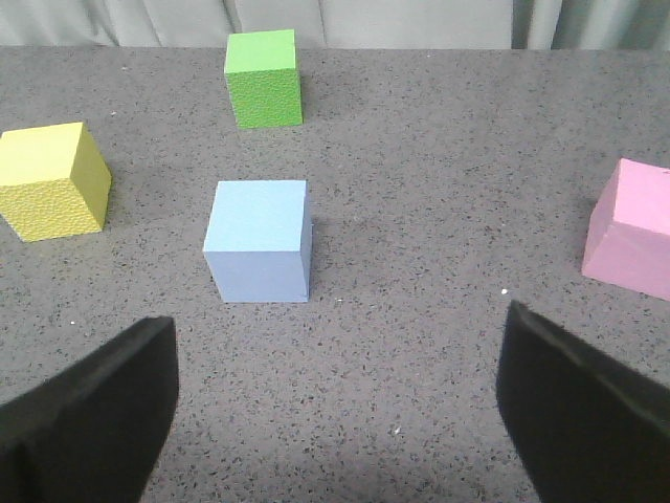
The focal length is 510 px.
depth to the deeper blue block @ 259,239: 12.4 in
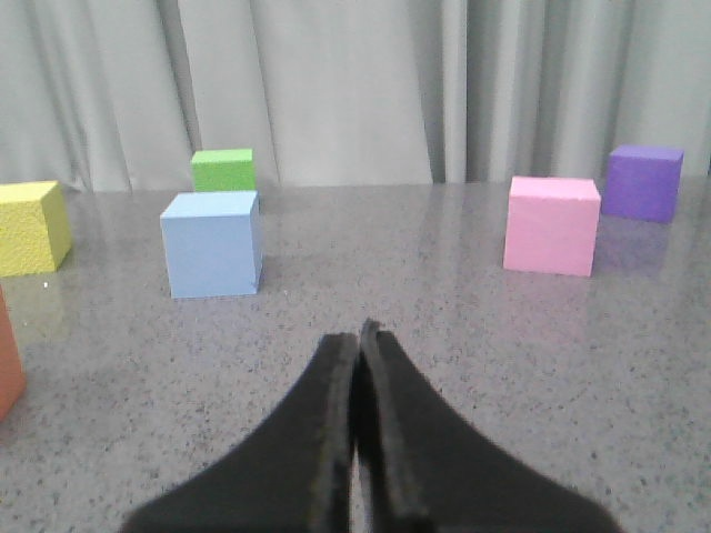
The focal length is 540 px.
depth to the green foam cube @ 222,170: 21.7 in
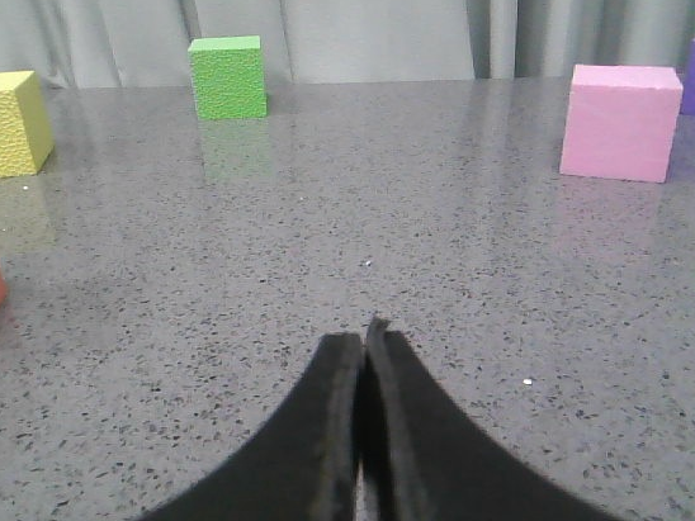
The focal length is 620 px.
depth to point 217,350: 10.0 in
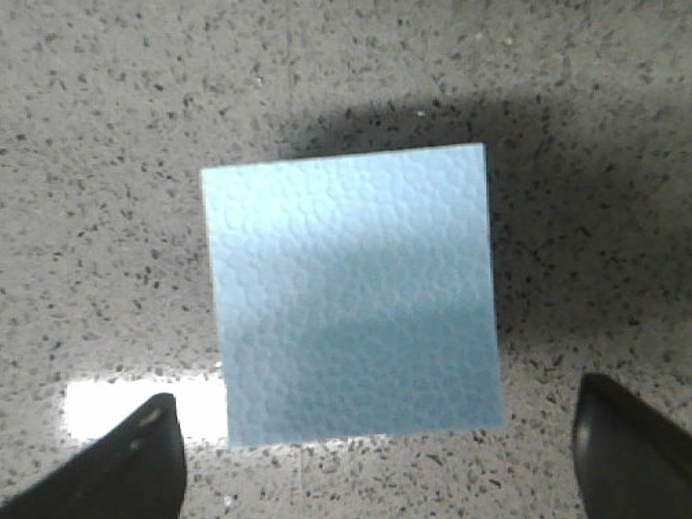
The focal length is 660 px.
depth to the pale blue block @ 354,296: 5.6 in
